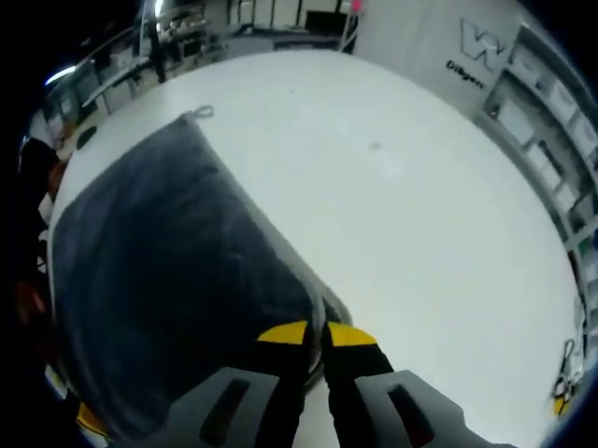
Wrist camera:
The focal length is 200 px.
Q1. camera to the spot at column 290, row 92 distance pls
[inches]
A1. 11.7

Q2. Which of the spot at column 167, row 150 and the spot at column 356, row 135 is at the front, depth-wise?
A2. spot at column 167, row 150

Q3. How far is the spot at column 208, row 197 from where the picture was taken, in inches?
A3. 6.1

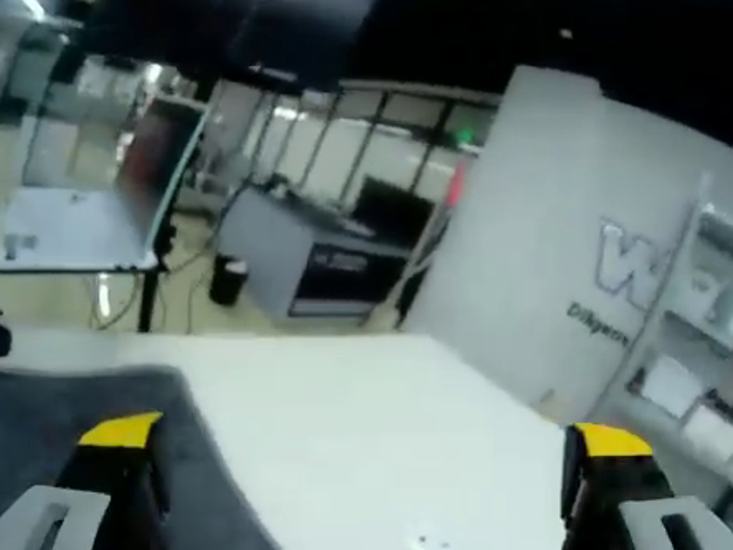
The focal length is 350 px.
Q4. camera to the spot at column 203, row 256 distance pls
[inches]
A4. 110.4

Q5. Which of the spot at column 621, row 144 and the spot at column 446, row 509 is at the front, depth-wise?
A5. spot at column 446, row 509

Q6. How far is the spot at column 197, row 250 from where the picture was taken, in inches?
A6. 112.4

